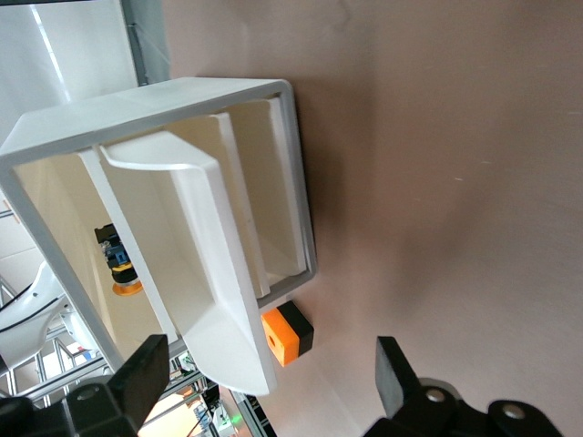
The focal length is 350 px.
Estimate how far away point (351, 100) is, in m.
0.34
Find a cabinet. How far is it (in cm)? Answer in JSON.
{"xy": [237, 246], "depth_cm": 26.7}
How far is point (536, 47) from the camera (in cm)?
19.7
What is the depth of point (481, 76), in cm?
22.7
